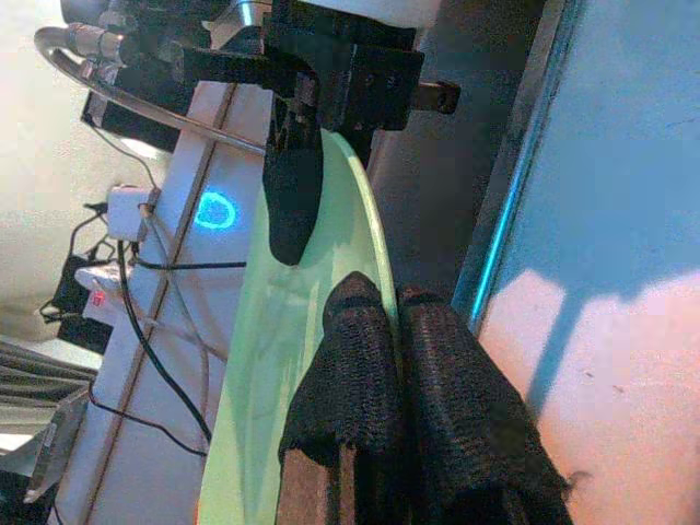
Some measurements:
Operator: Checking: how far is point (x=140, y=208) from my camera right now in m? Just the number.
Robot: 0.525
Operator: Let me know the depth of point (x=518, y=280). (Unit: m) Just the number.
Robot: 0.130
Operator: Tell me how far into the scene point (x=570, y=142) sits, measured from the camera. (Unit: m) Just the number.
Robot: 0.129
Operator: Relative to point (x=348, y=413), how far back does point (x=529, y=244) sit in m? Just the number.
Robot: 0.070
